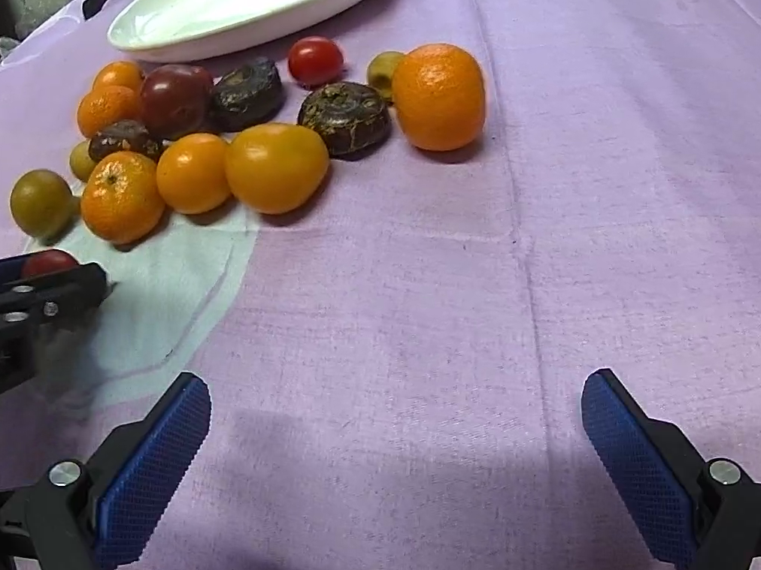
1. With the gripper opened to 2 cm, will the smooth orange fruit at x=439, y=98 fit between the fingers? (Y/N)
N.
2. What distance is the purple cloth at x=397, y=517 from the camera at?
11.1 cm.
